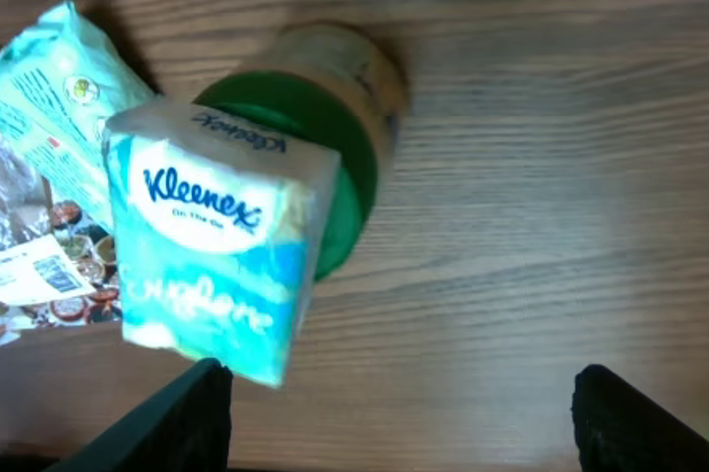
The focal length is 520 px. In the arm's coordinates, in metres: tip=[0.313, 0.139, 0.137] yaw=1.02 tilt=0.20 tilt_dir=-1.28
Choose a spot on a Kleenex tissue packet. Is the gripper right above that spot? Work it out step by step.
Kleenex tissue packet: at (221, 186)
Where the gripper would land: (465, 93)
Offset right in the image ~ -0.050 m
Offset up in the image ~ 0.017 m, ignoring height (the point only appears below the landing spot because of the viewpoint)
Image right, in the arm's axes = (cos(yaw), sin(yaw)) = (cos(1.02), sin(1.02)) = (0.523, 0.852)
Image up, in the arm's axes = (-sin(yaw), cos(yaw)) = (-0.852, 0.523)
Move = offset right * image right + offset up * image up = -0.050 * (0.523, 0.852) + 0.017 * (-0.852, 0.523) = (-0.041, -0.034) m
New position = tip + move = (0.313, 0.139) + (-0.041, -0.034) = (0.272, 0.105) m
Distance to move = sqrt((-0.041)**2 + (-0.034)**2) = 0.053 m
Lined up (within 0.02 m)? 0.053 >= 0.02, so no
